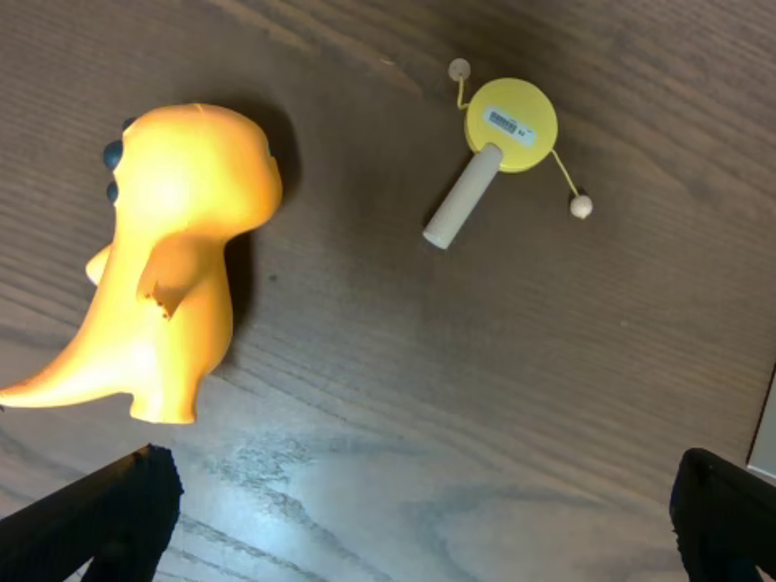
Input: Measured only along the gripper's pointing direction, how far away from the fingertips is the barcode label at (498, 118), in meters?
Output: 0.218m
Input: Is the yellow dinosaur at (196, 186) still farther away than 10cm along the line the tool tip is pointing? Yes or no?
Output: Yes
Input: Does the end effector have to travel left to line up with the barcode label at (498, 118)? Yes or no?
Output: No
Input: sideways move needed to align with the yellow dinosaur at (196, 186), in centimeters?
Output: 9.0cm left
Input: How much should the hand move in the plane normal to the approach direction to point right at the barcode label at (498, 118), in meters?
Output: 0.042m right, 0.032m up
